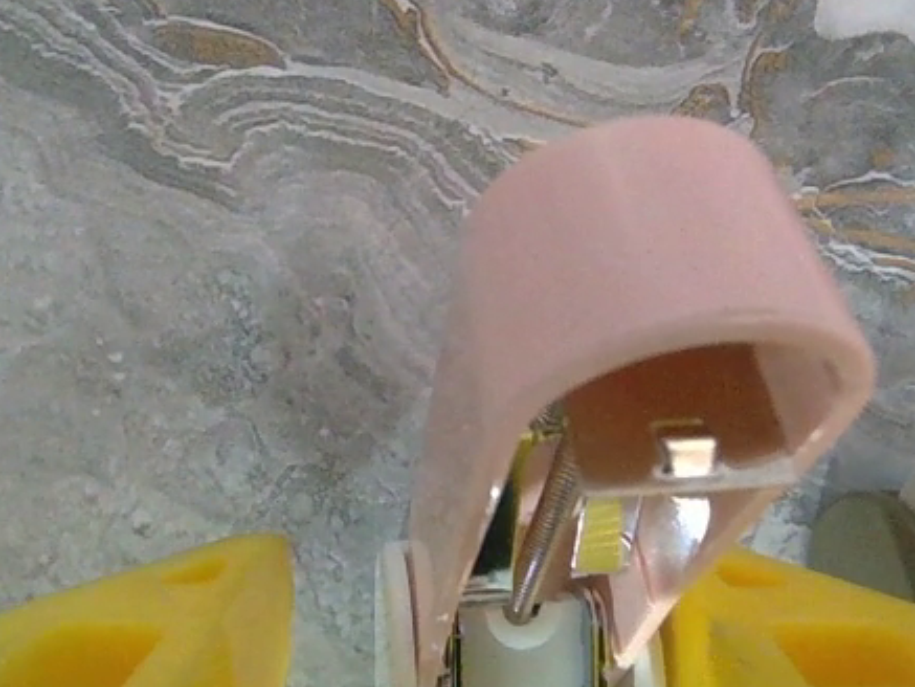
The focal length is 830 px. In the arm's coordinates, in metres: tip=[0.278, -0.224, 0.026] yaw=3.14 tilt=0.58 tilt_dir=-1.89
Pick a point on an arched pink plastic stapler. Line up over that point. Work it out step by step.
Arched pink plastic stapler: at (629, 355)
Where the gripper would land: (467, 580)
Error right in the image ~ -0.001 m
Error up in the image ~ 0.025 m
Image right, in the arm's axes = (cos(yaw), sin(yaw)) = (cos(3.14), sin(3.14)) = (-1.000, 0.002)
Image up, in the arm's axes = (-sin(yaw), cos(yaw)) = (-0.002, -1.000)
Move = error right * image right + error up * image up = -0.001 * (-1.000, 0.002) + 0.025 * (-0.002, -1.000) = (0.001, -0.025) m
New position = tip + move = (0.278, -0.224) + (0.001, -0.025) = (0.279, -0.249) m
Distance to move = sqrt(0.001**2 + (-0.025)**2) = 0.025 m
Lined up to begin with (within 0.02 m)? 0.025 >= 0.02, so no
